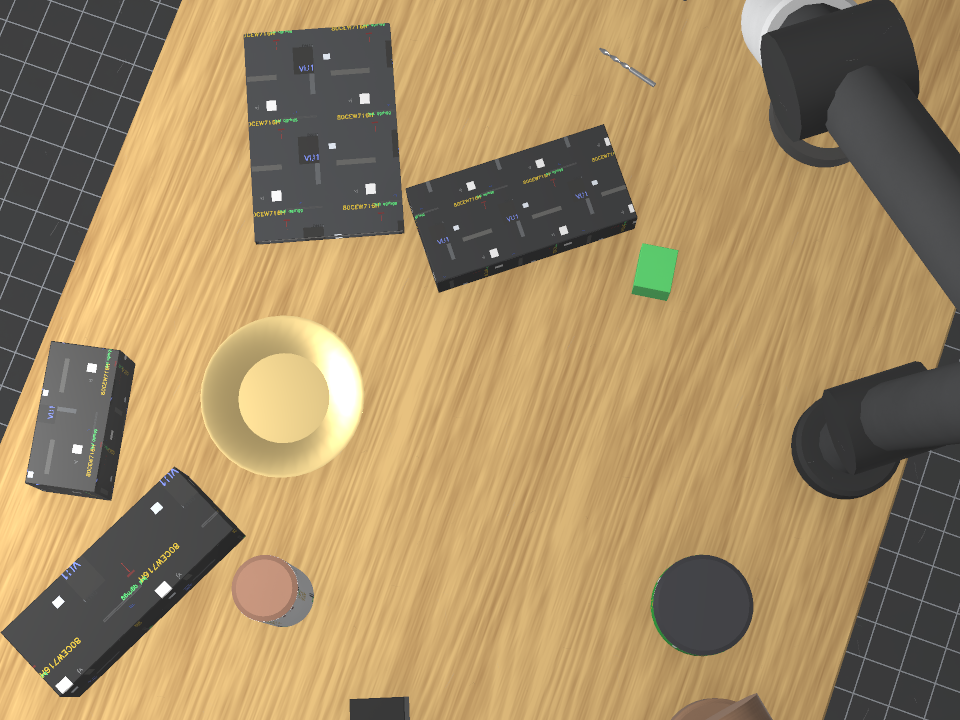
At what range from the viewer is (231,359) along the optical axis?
1.614 metres

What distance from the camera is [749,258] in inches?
64.42

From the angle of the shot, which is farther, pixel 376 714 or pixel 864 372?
pixel 864 372

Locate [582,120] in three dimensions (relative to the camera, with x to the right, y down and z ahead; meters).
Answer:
(0.093, -0.217, 1.661)

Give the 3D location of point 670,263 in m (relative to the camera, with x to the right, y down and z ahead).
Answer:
(0.166, -0.084, 1.600)

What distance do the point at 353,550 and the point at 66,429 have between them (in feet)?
0.874

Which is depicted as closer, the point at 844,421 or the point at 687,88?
the point at 844,421

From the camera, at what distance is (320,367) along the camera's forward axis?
1.618 m

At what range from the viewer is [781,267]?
5.362ft

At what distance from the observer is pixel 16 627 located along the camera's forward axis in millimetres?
1514

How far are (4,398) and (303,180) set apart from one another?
31.70 inches

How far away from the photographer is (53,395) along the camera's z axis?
61.20 inches

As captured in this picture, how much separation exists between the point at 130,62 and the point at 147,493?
38.67 inches

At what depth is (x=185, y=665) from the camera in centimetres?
157.8

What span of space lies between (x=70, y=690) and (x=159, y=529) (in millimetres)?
151

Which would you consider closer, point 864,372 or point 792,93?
point 792,93

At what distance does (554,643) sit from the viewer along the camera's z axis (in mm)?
1578
